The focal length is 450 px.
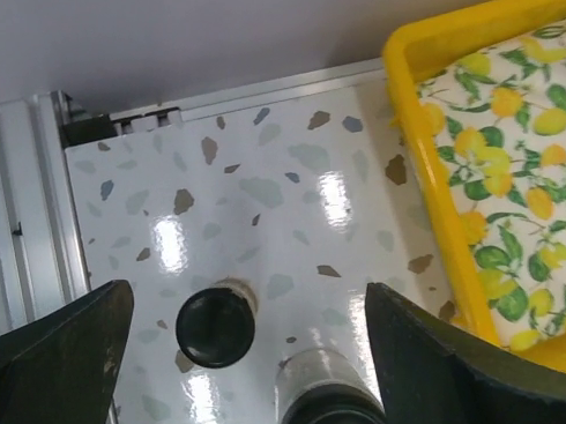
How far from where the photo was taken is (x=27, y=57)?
0.28 meters

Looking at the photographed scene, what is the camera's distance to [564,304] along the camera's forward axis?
1.041ft

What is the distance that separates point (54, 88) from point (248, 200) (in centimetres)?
16.5

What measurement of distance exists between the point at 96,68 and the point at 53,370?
26.6 cm

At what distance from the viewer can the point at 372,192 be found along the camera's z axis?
34.2cm

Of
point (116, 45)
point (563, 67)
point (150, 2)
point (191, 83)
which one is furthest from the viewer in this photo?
point (191, 83)

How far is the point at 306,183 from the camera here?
341 millimetres

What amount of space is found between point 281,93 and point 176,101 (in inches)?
3.91

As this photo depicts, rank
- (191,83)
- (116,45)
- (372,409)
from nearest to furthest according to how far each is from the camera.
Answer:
(372,409) < (116,45) < (191,83)

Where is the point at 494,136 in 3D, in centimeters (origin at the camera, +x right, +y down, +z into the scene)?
(15.0, -5.3, 32.1)

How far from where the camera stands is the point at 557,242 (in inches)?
12.67

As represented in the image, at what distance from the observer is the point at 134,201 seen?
335mm

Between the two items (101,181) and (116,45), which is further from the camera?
(101,181)

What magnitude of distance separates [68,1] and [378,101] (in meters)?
0.22

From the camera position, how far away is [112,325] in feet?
0.43

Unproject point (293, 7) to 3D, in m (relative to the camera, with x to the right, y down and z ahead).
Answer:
(0.007, -0.128, 0.283)

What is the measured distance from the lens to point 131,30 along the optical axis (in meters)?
0.27

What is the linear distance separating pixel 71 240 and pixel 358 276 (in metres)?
0.21

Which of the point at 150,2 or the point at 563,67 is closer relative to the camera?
the point at 150,2

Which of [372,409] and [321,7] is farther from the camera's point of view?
[321,7]

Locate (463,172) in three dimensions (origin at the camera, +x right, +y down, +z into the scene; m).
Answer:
(0.128, -0.028, 0.322)

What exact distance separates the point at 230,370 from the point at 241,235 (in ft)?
0.33

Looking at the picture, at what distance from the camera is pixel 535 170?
32.3 centimetres
